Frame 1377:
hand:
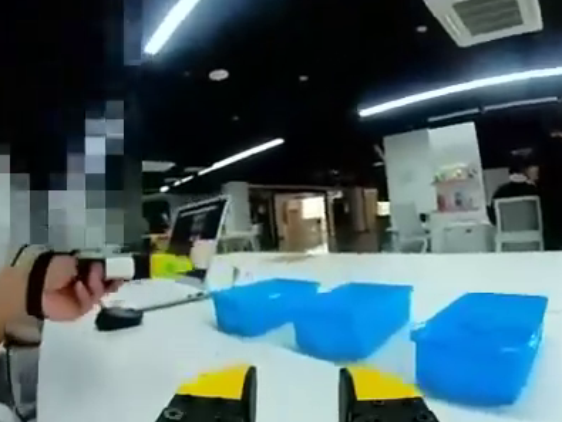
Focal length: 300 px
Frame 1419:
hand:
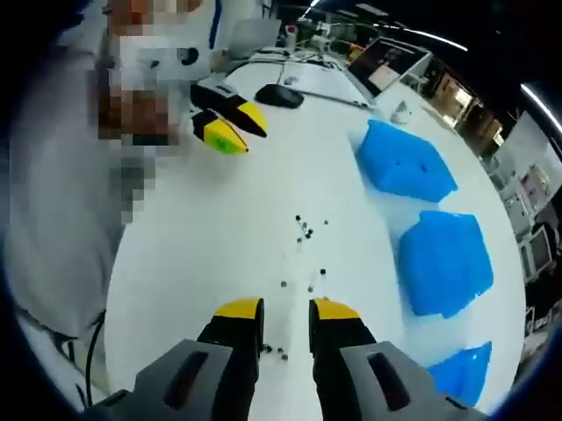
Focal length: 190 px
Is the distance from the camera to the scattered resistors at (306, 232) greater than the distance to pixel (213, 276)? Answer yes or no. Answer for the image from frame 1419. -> yes
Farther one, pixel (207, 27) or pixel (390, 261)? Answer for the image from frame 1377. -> pixel (207, 27)
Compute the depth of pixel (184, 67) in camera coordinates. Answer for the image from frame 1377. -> roughly 2.87 m
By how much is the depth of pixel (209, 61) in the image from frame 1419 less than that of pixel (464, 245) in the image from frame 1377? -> 2.48 m
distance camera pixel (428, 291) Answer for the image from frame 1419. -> roughly 0.14 m
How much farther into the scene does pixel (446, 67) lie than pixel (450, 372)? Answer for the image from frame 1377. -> roughly 2.52 m
